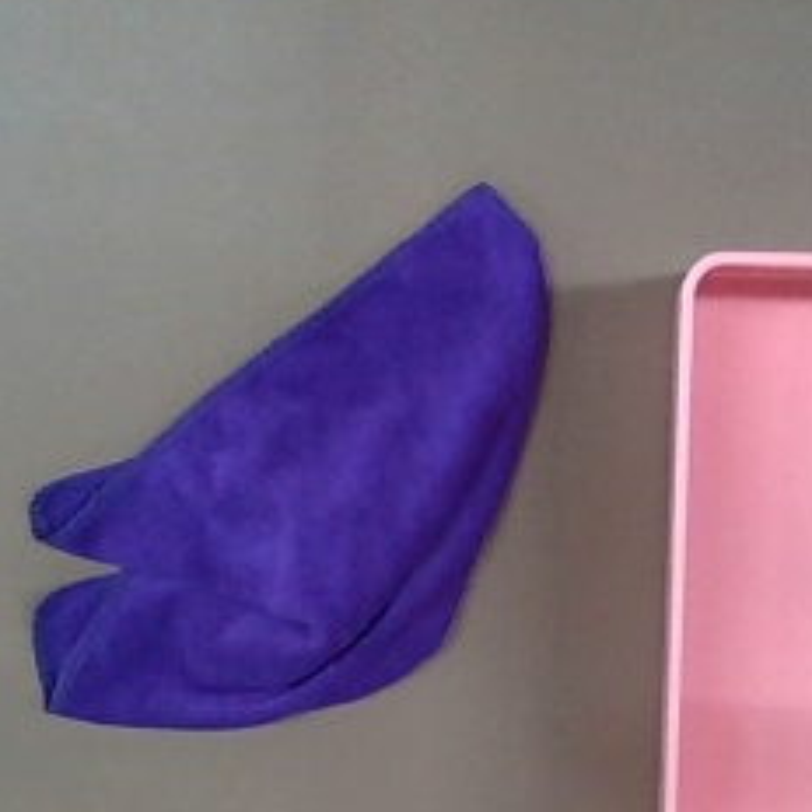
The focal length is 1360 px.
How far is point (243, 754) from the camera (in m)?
0.631
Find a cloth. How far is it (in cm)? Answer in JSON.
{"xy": [306, 498], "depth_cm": 58.7}
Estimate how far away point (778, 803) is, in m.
0.630
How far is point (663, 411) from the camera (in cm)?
58.9
